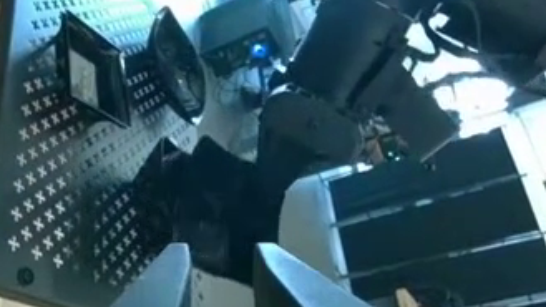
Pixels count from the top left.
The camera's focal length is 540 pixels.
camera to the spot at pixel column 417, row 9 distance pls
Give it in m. 0.353
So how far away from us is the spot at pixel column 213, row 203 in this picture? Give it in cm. 37.3
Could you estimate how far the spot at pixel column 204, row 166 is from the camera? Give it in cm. 37.7
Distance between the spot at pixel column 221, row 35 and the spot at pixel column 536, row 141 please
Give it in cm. 248.8
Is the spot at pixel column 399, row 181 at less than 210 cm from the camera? no
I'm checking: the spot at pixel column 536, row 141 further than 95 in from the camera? yes
